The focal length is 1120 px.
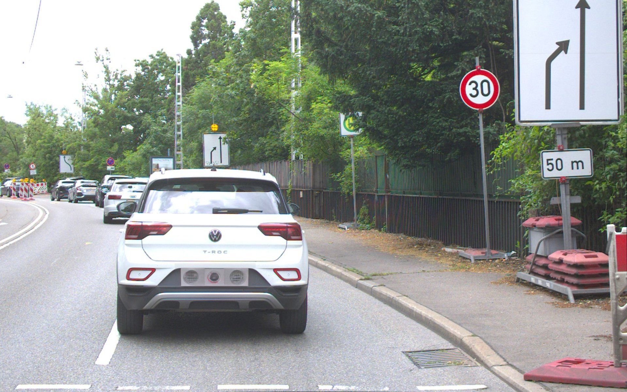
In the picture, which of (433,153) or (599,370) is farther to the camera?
(433,153)

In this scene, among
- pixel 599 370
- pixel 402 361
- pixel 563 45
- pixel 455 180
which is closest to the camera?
pixel 599 370

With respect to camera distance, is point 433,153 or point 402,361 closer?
point 402,361

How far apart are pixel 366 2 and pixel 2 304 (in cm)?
805

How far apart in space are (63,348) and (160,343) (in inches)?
32.7

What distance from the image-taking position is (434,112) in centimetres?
1933

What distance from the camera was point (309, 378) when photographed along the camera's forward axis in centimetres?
842

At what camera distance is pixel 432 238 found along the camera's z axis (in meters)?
22.6

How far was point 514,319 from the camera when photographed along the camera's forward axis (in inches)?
423

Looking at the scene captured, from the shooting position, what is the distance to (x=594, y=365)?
7822mm

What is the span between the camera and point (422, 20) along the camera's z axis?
1723 centimetres

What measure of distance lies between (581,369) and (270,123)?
46467mm

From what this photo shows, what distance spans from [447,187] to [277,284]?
12652 mm

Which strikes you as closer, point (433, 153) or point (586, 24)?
point (586, 24)

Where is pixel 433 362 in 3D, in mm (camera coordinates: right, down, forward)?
(1004, 1396, 9204)

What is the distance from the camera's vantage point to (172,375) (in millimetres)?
8530

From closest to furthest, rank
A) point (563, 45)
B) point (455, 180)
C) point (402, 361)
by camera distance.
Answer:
point (402, 361) < point (563, 45) < point (455, 180)

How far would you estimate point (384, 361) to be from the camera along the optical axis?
910 centimetres

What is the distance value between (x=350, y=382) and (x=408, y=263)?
30.2ft

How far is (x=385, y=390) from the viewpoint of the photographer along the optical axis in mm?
7979

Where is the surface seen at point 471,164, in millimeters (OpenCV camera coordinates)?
(2854, -490, 19927)

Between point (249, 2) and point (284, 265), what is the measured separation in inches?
1589

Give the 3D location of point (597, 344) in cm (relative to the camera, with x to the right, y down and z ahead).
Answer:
(236, 124, 921)
